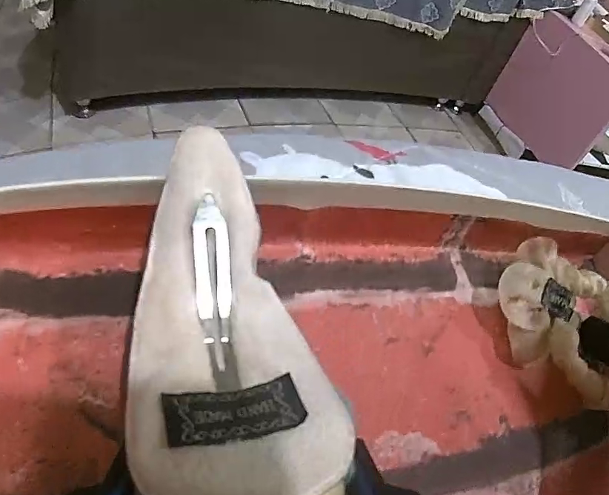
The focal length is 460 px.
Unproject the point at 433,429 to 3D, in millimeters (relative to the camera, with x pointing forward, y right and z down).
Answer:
(150, 48, 63)

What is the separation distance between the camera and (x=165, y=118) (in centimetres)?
135.9

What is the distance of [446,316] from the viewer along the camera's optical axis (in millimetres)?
182

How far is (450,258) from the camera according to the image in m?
0.201

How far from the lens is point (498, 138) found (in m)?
1.814

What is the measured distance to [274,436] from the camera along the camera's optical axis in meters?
0.089

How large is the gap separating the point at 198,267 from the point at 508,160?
241 mm

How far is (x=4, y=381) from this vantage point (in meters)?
0.118

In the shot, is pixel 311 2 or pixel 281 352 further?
pixel 311 2

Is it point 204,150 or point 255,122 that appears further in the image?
point 255,122

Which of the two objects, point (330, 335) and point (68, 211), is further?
point (330, 335)

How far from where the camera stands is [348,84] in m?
1.566

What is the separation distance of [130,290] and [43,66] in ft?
5.577

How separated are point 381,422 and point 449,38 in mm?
1668

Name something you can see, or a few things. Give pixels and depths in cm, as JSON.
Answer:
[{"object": "low dark-brown bed", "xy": [275, 58], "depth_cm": 137.0}]

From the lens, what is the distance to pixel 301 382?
0.105 meters

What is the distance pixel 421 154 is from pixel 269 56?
1251mm

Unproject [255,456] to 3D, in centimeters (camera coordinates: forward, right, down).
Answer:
(8.6, -0.9, 4.2)
